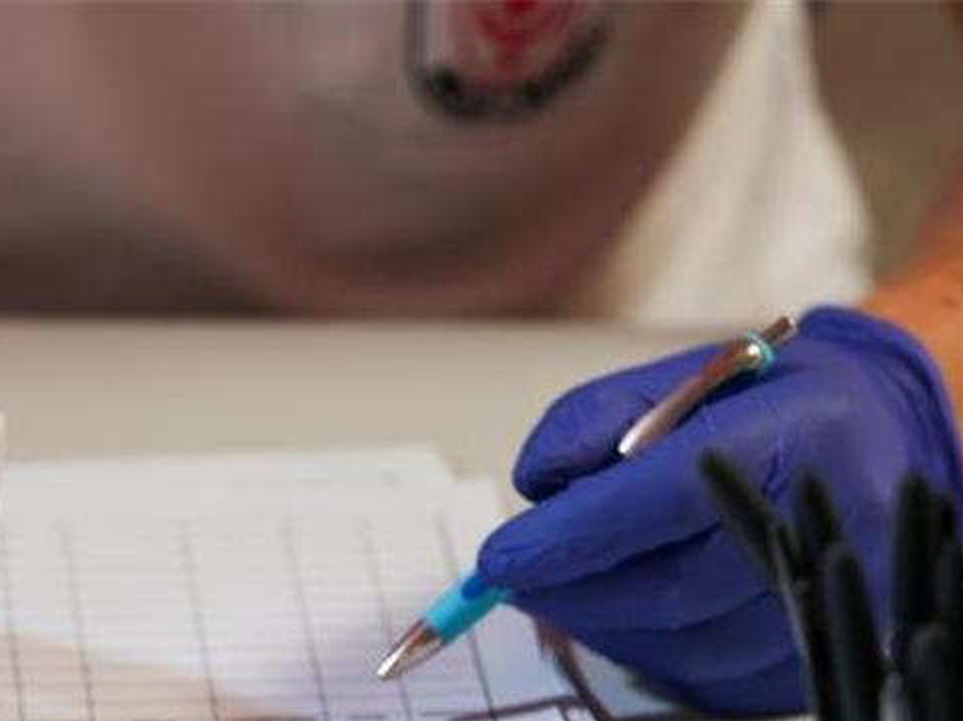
Question: Need to know how long the ballpoint pen @ [636, 438] is before moving on. No need to be exact. Reply in plain English.
Answer: 14cm, roughly.

Question: How far is the blue nitrile glove @ [670, 531] from the ballpoint pen @ [636, 438]? No need to be exact. Reply in plain English.
Answer: I get 3cm.

Question: open gripper how much for the blue nitrile glove @ [670, 531]? No need to be exact. Reply in plain English.
Answer: I'd put it at 9cm.

